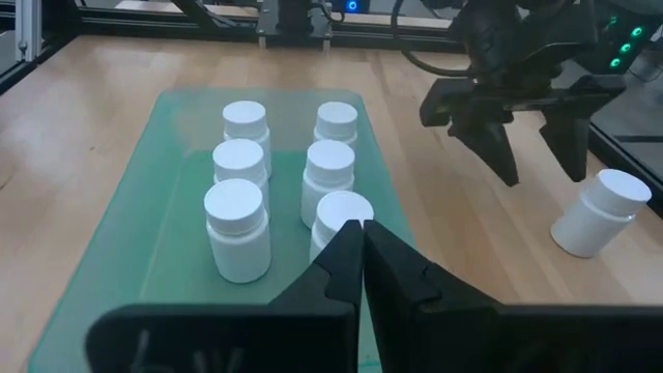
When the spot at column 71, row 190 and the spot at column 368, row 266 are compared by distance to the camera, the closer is the spot at column 368, row 266.
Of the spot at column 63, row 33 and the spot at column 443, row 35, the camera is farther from the spot at column 443, row 35.
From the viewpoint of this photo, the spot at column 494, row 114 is thirty centimetres away.
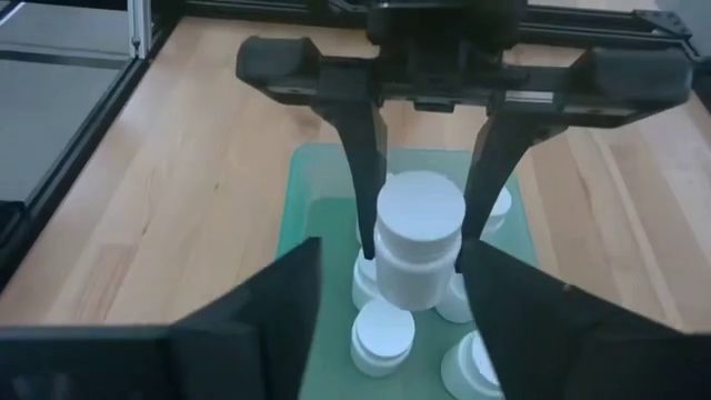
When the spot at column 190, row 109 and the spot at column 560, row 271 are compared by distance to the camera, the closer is the spot at column 560, row 271.
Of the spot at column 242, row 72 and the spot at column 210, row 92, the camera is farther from the spot at column 210, row 92.
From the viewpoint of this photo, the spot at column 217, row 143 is thirty-eight centimetres away.
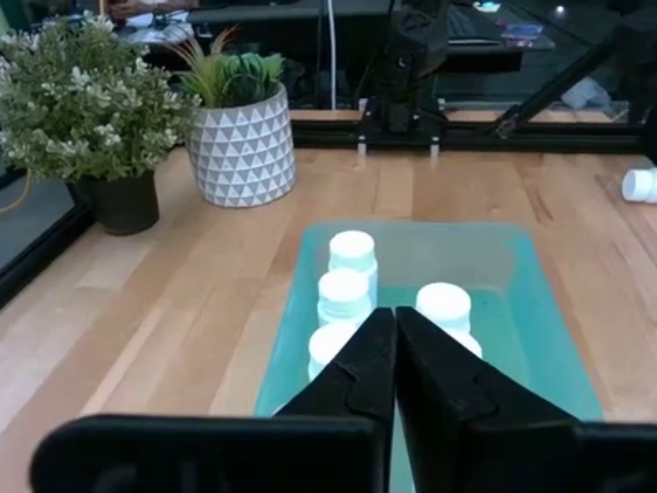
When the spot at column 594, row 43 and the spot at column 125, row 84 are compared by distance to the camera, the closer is the spot at column 125, row 84.
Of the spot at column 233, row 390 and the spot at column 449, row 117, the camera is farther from the spot at column 449, row 117.
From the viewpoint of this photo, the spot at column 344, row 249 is thirty-five centimetres away.
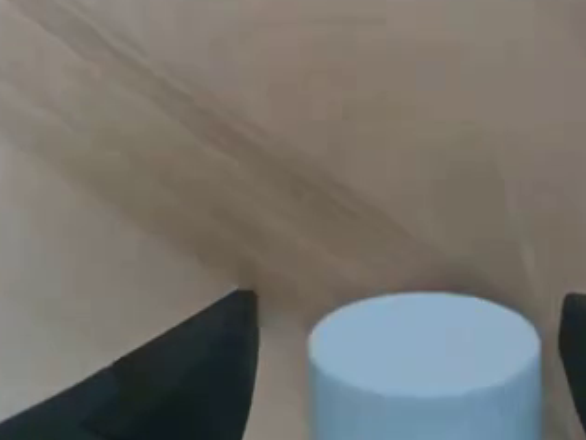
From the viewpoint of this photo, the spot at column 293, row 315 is eleven centimetres away.
